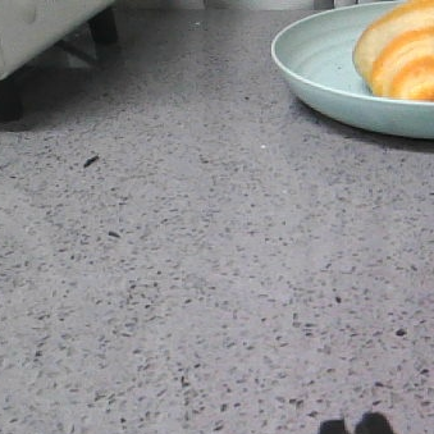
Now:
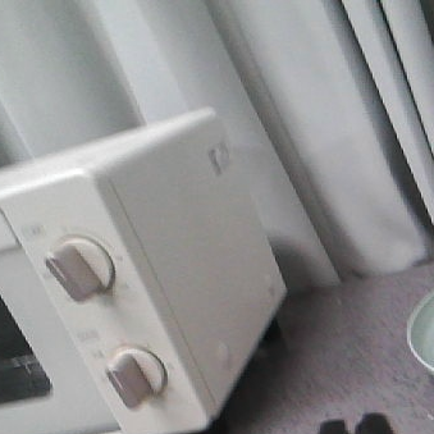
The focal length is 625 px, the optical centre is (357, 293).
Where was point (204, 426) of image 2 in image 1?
out of view
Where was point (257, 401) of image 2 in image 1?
[69, 92]
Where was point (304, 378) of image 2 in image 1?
[135, 81]
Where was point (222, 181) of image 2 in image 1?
out of view
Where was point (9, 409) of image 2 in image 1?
out of view
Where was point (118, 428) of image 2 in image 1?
out of view
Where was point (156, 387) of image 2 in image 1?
out of view
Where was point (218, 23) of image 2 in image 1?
out of view
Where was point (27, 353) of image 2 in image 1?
out of view
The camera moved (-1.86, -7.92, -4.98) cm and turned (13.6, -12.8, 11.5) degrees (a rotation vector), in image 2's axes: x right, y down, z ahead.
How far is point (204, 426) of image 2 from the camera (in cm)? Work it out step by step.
Same point in image 1: out of view, so can't triangulate
Depth by eye ≈ 40.8 cm
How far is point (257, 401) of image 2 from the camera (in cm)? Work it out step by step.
Same point in image 1: (69, 92)
Lens distortion: small
Without the rotation = (69, 92) rotated by (-13.6, 12.8, -11.5) degrees = (215, 296)
Disparity in y = 296 - 401 = -105 px
Pixels from centre = 296 - 293 = 3 px
Depth = (focal length · move down - pixels from centre · move ahead) / disparity = (625 · (-7.92) - 3 · (-4.98)) / (-105) = (-4950 - (-14.94)) / (-105) = -4935.06 / (-105) = 47.0 cm
